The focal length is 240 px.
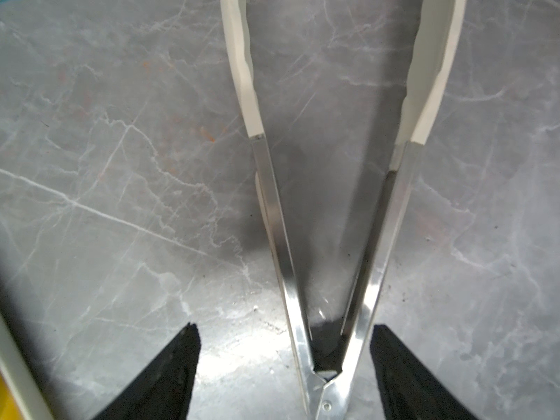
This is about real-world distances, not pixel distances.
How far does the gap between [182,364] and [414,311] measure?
0.12 m

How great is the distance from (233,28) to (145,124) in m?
0.06

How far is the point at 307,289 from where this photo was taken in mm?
130

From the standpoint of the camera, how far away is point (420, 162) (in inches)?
4.80

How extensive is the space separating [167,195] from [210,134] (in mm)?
38

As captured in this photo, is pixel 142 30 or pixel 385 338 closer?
pixel 385 338

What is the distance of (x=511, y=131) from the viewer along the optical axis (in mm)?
119

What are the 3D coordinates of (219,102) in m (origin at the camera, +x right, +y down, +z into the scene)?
(-0.031, -0.052, 0.120)

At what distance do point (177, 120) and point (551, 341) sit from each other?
236 millimetres

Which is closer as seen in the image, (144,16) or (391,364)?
(391,364)

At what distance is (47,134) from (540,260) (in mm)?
271

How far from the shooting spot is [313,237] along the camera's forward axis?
127 millimetres

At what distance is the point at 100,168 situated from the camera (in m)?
0.12

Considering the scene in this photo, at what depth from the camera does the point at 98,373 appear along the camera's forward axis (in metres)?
0.14

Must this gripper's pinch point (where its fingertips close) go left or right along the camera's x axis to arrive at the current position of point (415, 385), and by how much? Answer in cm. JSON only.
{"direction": "right", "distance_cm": 3.5}

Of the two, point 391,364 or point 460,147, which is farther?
point 460,147

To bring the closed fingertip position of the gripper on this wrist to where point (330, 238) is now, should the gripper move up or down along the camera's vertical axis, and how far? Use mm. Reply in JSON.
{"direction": "up", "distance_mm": 33}

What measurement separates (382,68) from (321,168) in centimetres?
5.7

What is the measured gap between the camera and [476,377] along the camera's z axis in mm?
135

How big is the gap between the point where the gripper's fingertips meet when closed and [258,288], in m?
0.04

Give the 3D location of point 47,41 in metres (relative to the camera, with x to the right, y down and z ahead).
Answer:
(-0.117, -0.080, 0.118)

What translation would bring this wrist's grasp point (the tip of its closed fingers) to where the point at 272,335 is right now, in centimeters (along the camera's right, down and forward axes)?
(-0.4, 1.8, 3.8)

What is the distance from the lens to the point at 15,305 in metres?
0.13

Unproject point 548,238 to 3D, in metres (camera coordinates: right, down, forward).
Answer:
(0.146, 0.015, 0.125)

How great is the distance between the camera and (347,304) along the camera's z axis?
131mm
